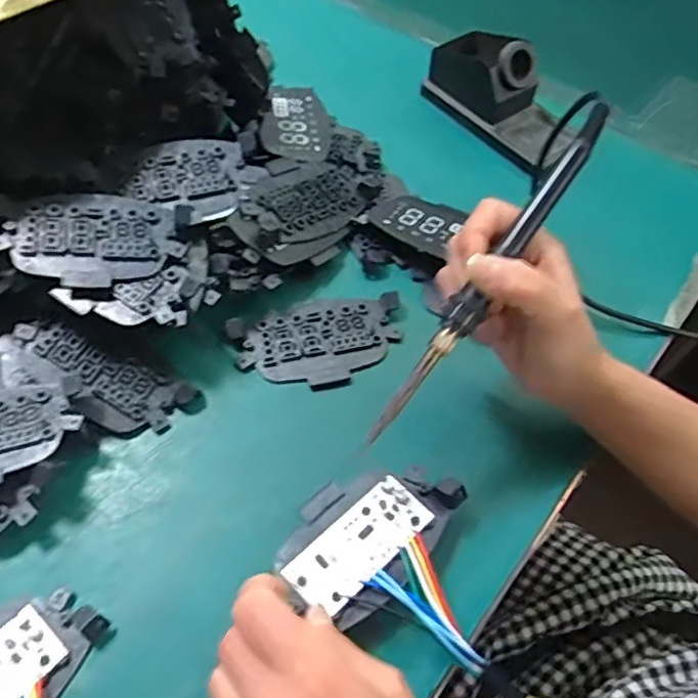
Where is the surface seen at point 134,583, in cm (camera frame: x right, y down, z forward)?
(-12.0, 13.1, 35.3)

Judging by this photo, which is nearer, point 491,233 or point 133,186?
point 491,233

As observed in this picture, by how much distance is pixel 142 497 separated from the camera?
1.240 feet

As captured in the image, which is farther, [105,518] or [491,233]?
[105,518]

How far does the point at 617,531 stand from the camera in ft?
1.990

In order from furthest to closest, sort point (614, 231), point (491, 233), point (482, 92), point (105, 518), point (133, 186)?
point (614, 231)
point (482, 92)
point (133, 186)
point (105, 518)
point (491, 233)

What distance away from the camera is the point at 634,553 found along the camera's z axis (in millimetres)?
554

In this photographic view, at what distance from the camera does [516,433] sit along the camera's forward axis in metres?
0.408

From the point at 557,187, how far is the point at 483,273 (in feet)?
0.212

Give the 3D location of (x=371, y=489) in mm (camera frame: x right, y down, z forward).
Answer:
(13, 81, 362)

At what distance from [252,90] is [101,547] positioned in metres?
0.366

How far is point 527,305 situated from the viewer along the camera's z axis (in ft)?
1.033

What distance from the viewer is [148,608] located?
0.346 meters

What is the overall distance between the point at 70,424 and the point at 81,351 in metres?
0.059

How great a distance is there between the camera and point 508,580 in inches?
14.05

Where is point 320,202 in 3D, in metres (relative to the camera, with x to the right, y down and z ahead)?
(-0.022, -0.112, 0.483)

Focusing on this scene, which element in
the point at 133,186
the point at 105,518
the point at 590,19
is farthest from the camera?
the point at 590,19

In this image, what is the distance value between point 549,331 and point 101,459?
277mm

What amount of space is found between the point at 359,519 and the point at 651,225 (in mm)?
428

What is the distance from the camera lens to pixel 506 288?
0.311m

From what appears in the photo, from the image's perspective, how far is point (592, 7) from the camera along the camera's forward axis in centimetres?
77.4

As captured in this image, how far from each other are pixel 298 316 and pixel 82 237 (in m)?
0.150

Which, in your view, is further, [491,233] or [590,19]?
[590,19]
